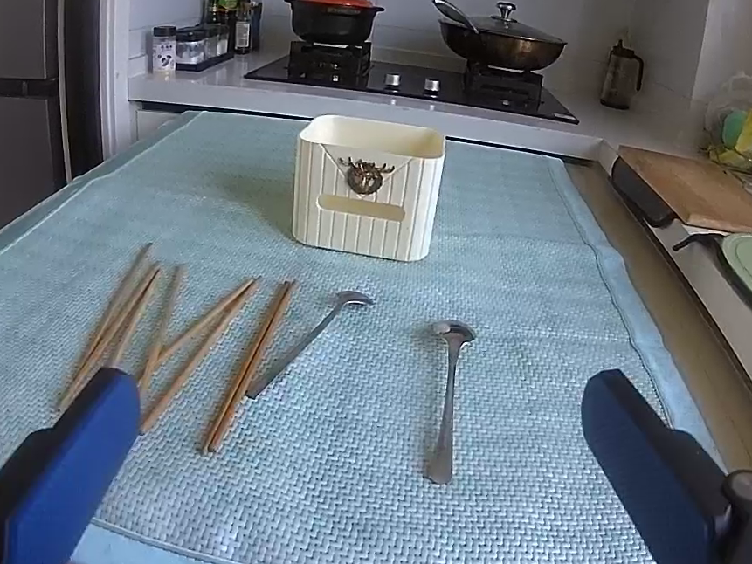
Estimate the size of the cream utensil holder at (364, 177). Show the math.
Actual size ≈ 15.8 cm
Edge pixels: (295, 177), (437, 197)
Size in pixels = √((437 - 295)² + (197 - 177)²) = 143 px
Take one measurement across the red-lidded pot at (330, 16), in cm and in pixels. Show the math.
Actual size ≈ 20.6 cm
Edge pixels: (292, 14), (375, 14)
Size in pixels = 375 - 292 = 83 px
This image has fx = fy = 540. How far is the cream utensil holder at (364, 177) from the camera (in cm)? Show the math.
Distance = focal length × actual size / size in pixels = 540 × 15.8 / 143 = 59.7 cm
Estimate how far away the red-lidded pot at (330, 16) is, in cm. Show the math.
Distance = focal length × actual size / size in pixels = 540 × 20.6 / 83 = 134.0 cm
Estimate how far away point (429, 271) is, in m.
0.594
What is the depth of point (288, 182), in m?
0.798
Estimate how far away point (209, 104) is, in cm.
110.7
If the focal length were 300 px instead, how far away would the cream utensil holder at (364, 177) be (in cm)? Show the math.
Distance = focal length × actual size / size in pixels = 300 × 15.8 / 143 = 33.1 cm
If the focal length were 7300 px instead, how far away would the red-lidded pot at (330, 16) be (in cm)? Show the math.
Distance = focal length × actual size / size in pixels = 7300 × 20.6 / 83 = 1811.8 cm
